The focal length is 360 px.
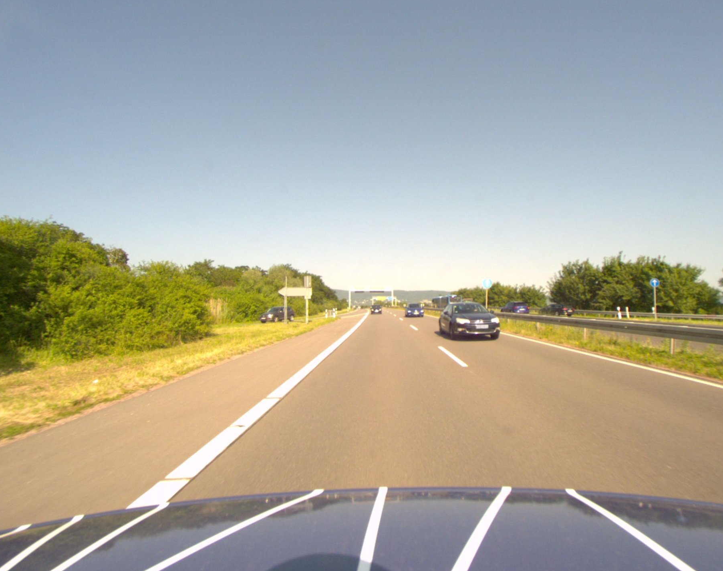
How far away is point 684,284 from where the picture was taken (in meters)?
34.8

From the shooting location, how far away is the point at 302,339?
17565 millimetres

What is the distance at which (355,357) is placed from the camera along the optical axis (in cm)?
1120

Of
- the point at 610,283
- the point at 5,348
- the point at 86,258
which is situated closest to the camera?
the point at 5,348

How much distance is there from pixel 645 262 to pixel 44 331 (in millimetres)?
49874

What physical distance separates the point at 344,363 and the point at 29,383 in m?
8.33

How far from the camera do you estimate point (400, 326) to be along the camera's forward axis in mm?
23499

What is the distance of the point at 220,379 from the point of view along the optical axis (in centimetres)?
855

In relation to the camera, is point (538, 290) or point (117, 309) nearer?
point (117, 309)

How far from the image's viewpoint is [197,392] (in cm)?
739

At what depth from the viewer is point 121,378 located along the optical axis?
397 inches

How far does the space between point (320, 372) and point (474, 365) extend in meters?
3.85

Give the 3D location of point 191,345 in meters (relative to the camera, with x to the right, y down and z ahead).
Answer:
(-7.55, 2.74, 16.80)

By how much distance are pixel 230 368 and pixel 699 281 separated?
5018 cm

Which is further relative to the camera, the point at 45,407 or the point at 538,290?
the point at 538,290

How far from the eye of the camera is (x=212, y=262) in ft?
250

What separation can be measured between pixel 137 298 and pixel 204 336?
3.96 meters

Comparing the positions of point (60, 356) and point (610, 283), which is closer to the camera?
point (60, 356)

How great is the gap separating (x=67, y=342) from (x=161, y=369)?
4.38 metres

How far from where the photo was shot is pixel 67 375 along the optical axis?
1066 centimetres

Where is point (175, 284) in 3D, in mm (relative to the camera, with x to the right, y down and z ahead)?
(-9043, 28, 18560)

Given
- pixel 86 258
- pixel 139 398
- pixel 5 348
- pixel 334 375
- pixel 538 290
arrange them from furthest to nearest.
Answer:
pixel 538 290 → pixel 86 258 → pixel 5 348 → pixel 334 375 → pixel 139 398

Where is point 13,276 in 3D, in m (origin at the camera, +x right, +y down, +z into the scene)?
(-11.94, -0.28, 13.46)
